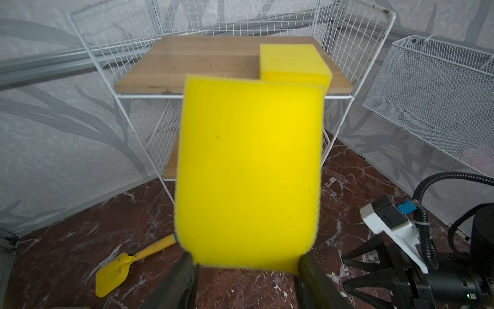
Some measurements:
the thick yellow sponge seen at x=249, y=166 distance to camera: 7.4 cm
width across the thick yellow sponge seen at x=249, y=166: 6.2 cm
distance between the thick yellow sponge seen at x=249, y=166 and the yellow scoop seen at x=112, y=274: 55.7 cm
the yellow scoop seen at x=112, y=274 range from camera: 42.7 cm
